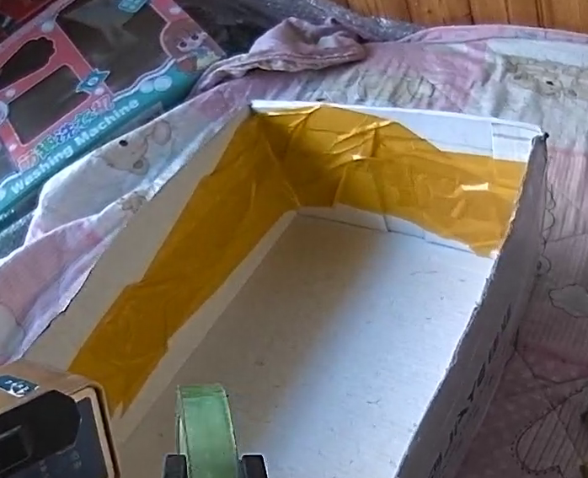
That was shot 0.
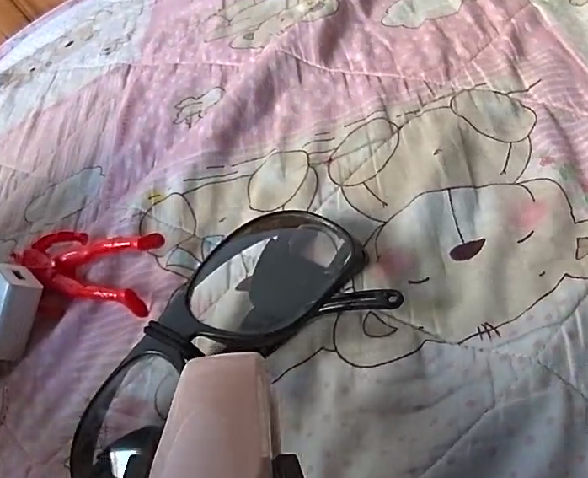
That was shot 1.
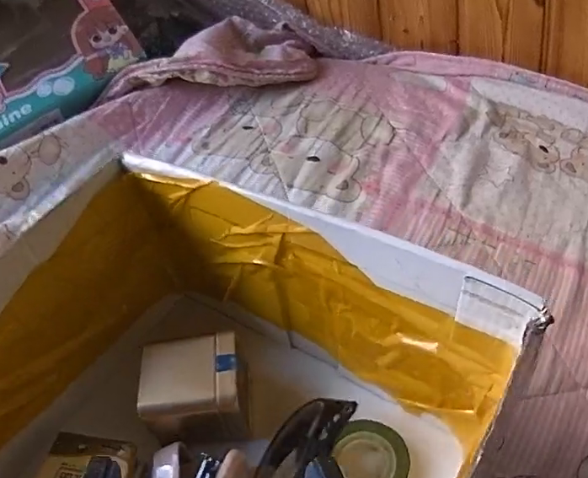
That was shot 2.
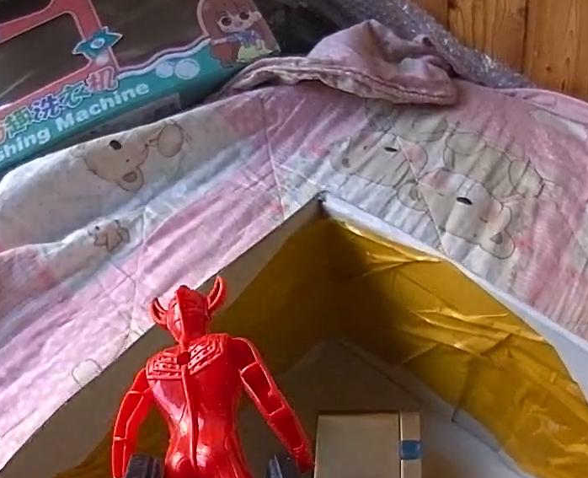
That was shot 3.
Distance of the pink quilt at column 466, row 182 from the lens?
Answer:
About 43 cm
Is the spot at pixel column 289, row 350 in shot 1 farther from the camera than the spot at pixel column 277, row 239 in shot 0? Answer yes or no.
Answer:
No
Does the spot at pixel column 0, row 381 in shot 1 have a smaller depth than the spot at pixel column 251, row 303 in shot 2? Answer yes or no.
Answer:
Yes
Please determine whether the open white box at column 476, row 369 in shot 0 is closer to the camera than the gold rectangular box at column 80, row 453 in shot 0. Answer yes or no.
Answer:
No
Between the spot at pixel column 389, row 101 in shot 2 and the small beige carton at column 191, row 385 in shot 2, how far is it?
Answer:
About 37 cm
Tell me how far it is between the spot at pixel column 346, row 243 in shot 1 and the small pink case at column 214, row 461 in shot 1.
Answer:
About 12 cm
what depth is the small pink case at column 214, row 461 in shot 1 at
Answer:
About 10 cm
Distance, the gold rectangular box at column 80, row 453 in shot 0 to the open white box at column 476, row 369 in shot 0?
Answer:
About 17 cm
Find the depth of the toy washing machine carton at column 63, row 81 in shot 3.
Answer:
About 49 cm
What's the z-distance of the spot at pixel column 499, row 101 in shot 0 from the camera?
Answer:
About 53 cm
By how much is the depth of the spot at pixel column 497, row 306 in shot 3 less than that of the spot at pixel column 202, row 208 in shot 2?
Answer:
6 cm
